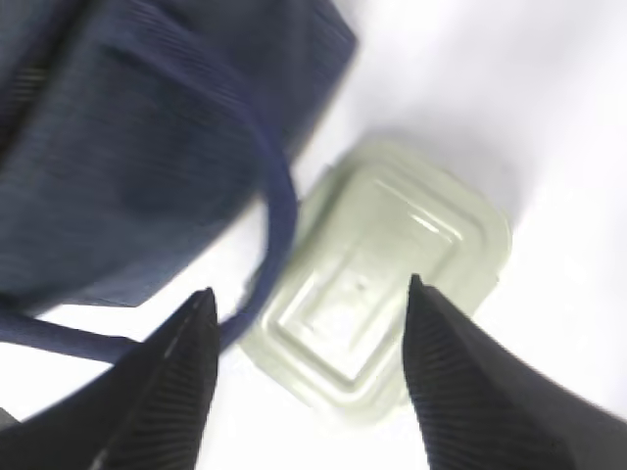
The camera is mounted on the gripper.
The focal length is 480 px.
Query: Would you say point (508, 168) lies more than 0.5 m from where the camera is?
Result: No
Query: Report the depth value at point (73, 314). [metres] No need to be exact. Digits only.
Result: 0.36
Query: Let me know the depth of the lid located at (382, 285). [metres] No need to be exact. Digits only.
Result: 0.25
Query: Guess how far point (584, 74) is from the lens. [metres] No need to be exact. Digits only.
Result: 0.28
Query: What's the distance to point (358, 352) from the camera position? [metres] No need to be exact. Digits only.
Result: 0.25
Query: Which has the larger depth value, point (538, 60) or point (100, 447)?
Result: point (538, 60)
